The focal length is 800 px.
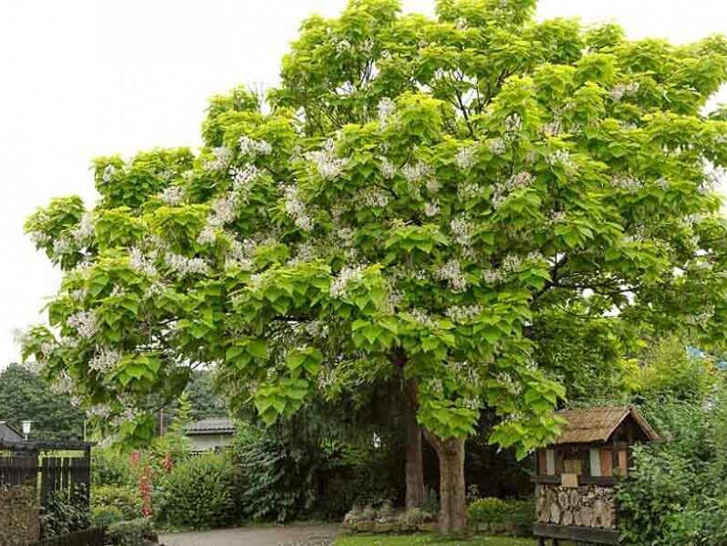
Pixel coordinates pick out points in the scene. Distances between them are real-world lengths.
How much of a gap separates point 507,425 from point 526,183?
311 centimetres

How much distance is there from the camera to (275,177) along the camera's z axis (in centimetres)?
1216

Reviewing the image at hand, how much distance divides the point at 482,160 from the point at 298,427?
13.1 metres

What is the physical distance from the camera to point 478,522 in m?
17.2

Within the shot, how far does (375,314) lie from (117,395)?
410 centimetres

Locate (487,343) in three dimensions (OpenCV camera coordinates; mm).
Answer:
(1519, 865, 9825)

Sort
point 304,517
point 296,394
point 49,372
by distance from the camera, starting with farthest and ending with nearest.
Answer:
1. point 304,517
2. point 49,372
3. point 296,394

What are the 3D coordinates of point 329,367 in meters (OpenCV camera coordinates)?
(-0.51, 1.43, 12.16)

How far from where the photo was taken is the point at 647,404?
13.8 m

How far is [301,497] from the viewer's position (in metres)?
24.1

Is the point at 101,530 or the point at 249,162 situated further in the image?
the point at 101,530

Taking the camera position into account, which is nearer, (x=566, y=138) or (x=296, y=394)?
(x=296, y=394)

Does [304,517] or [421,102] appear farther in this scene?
[304,517]

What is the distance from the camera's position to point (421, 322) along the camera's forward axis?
9.90m

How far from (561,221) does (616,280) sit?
327cm

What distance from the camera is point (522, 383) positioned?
10.8 metres

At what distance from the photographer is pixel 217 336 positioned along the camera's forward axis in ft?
33.0

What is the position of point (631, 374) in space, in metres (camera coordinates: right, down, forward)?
(5.99, 2.27, 17.89)

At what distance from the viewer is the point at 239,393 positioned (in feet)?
40.0

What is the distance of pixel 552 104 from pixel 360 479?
1503cm

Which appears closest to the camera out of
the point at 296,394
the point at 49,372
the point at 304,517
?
the point at 296,394

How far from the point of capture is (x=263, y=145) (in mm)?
11661

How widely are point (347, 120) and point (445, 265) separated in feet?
13.9
